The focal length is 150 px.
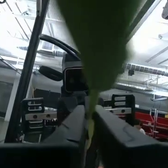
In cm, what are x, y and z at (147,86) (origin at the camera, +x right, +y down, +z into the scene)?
(200.0, 8.3, 493.0)

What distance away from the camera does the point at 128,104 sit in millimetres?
250

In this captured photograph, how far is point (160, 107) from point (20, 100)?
15.957 ft

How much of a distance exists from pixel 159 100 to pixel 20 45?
4.497 meters

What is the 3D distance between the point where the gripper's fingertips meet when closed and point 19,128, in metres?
0.611

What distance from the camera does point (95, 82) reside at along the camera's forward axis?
3.39 inches

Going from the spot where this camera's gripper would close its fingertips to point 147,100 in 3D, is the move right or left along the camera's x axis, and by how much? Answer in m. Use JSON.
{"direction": "right", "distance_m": 1.950}

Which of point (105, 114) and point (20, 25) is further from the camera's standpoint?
point (20, 25)

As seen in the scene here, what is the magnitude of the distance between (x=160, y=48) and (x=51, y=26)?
269.6 centimetres

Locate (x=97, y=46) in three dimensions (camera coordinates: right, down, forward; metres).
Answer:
(0.007, -0.019, 0.076)

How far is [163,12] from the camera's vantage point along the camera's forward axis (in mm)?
2419

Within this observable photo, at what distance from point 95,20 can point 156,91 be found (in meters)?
5.419

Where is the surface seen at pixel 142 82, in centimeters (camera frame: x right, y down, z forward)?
(185.2, -6.6, 492.4)

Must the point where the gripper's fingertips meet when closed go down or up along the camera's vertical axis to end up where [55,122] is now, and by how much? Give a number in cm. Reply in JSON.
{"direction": "down", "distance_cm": 4.0}

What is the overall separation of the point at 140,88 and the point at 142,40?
5.902 feet

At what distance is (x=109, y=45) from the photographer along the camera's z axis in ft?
0.248

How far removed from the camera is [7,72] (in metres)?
4.784

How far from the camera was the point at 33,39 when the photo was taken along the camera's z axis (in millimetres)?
682

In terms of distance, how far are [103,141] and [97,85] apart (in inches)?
1.18

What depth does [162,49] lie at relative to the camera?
3.882 meters

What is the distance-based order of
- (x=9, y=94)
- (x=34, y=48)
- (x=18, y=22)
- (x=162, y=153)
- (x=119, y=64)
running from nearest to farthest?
(x=162, y=153) → (x=119, y=64) → (x=34, y=48) → (x=18, y=22) → (x=9, y=94)

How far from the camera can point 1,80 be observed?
469.0cm

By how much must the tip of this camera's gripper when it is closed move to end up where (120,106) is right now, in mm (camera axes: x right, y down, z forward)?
(57, 17, 141)

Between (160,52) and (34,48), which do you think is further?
(160,52)

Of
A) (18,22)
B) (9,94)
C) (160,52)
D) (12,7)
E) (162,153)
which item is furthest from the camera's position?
(9,94)

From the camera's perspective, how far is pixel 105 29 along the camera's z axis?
7.2cm

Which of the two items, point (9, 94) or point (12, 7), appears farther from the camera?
point (9, 94)
